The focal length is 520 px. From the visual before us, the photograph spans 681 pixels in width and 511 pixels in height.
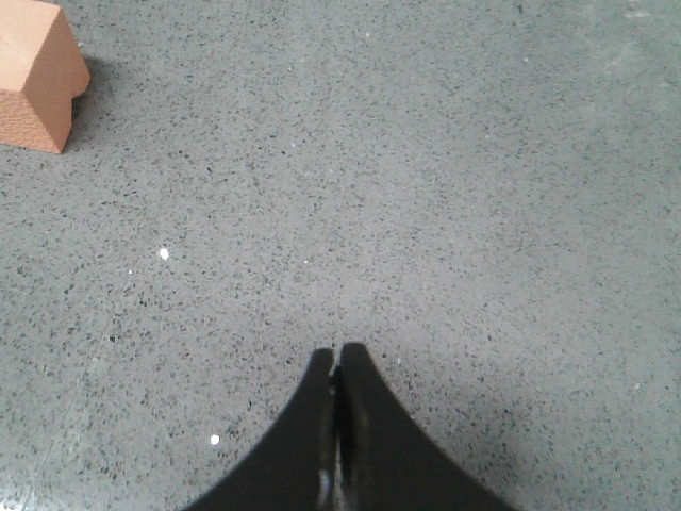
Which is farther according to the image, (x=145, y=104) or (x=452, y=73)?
(x=452, y=73)

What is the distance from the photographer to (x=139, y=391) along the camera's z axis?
279 millimetres

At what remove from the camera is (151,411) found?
27.6 cm

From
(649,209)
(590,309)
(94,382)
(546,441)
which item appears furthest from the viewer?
(649,209)

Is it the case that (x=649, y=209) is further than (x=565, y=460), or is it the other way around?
(x=649, y=209)

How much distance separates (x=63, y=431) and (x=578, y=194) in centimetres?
35.4

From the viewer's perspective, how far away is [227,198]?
1.093 feet

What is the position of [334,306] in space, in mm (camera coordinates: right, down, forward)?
(-1, 38, 314)

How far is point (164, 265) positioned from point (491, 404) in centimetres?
20.6

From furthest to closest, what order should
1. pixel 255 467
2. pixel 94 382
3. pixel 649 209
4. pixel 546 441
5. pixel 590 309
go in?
pixel 649 209 → pixel 590 309 → pixel 546 441 → pixel 94 382 → pixel 255 467

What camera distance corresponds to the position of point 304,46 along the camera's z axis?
0.396 meters

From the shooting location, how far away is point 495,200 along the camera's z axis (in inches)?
14.32

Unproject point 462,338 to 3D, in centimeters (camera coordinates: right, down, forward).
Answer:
(7.6, 5.7, 31.8)

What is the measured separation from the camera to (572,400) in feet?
1.025

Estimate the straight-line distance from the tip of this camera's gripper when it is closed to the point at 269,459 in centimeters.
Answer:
4.6

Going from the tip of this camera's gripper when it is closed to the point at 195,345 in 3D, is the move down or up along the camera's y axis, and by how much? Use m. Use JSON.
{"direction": "down", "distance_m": 0.025}

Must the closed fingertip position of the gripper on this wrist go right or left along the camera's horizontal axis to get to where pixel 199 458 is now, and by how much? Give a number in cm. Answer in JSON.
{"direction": "left", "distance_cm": 7.3}

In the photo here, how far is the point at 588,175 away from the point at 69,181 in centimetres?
35.3

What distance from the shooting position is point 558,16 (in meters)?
0.452

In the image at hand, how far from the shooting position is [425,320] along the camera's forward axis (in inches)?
12.57

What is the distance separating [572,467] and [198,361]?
0.217 m

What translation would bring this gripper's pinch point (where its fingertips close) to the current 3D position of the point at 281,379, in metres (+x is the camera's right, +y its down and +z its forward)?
(-0.034, 0.044, 0.175)

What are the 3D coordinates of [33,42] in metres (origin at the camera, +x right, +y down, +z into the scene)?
(-0.163, -0.108, 0.284)

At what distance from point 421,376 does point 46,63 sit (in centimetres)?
27.4

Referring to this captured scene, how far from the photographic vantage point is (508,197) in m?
0.367

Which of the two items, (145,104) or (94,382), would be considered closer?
(94,382)

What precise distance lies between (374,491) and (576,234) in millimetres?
340
